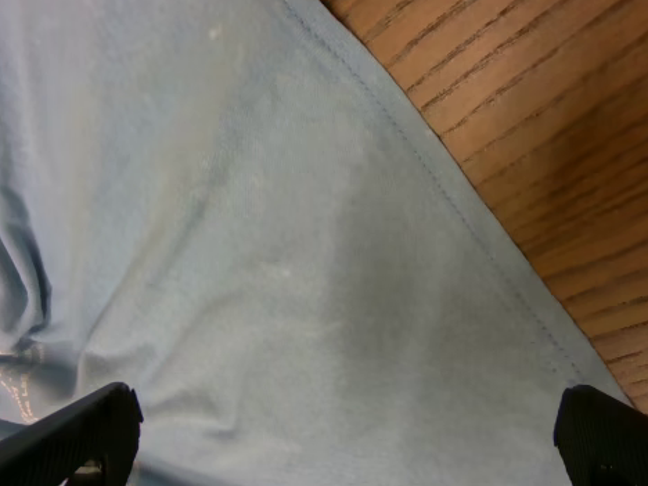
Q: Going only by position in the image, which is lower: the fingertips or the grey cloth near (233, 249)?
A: The fingertips.
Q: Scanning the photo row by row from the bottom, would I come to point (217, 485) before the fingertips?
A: Yes.
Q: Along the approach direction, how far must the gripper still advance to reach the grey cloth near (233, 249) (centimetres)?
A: Roughly 10.4 centimetres.
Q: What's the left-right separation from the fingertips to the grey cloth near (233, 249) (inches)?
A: Left by 2.0 inches.
